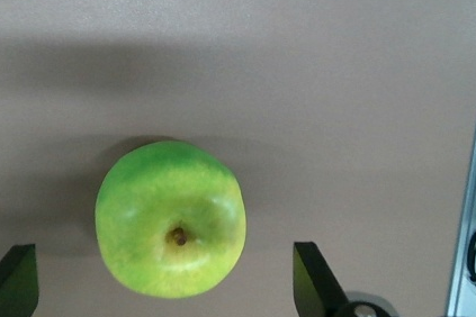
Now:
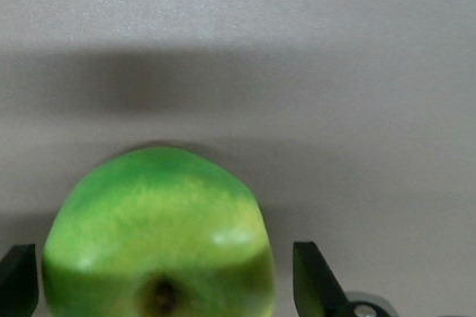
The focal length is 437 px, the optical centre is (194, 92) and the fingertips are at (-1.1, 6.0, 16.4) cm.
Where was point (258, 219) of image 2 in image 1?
[239, 190]
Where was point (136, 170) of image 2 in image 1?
[164, 156]
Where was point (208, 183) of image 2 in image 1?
[209, 166]
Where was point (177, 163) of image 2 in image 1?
[189, 152]
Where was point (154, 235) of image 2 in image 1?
[179, 196]
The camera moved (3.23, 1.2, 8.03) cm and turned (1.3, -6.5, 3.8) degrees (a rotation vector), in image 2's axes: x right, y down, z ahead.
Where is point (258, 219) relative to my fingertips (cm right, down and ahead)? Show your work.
In image 1: (239, 190)
Lens distortion: small
With the camera's turn undone = (239, 190) rotated by (-1.3, 6.5, -3.8) degrees = (297, 198)
Parallax in x = 297 − 258 = 39 px
Pixels from centre = 297 − 194 = 103 px
Depth = (focal length × move right − pixels from centre × move ahead) ÷ parallax = (437 × 3.23 − 103 × 8.03) ÷ 39 = (1411.51 − 827.09) ÷ 39 = 584.42 ÷ 39 = 15.0 cm
Right of the camera = (x − centre x) × depth ÷ focal length = (258 − 194) × 15.0 ÷ 437 = 2.2 cm
Down from the camera = (y − centre y) × depth ÷ focal length = (219 − 92) × 15.0 ÷ 437 = 4.4 cm
From the fingertips = (right, down, depth) − fingertips = (2.2, 4.4, 15.0) − (-1.1, 6.0, 16.4) = (3.3, -1.6, -1.4) cm
Between the fingers? maybe
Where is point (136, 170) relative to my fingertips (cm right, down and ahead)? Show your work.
In image 1: (164, 156)
Lens distortion: small
With the camera's turn undone = (164, 156) rotated by (-1.3, 6.5, -3.8) degrees = (218, 166)
Parallax in x = 218 − 136 = 82 px
Pixels from centre = 218 − 194 = 24 px
Depth = (focal length × move right − pixels from centre × move ahead) ÷ parallax = (437 × 3.23 − 24 × 8.03) ÷ 82 = (1411.51 − 192.72) ÷ 82 = 1218.79 ÷ 82 = 14.9 cm
Right of the camera = (x − centre x) × depth ÷ focal length = (136 − 194) × 14.9 ÷ 437 = -2.0 cm
Down from the camera = (y − centre y) × depth ÷ focal length = (170 − 92) × 14.9 ÷ 437 = 2.7 cm
From the fingertips = (right, down, depth) − fingertips = (-2.0, 2.7, 14.9) − (-1.1, 6.0, 16.4) = (-0.9, -3.3, -1.5) cm
Between the fingers? no
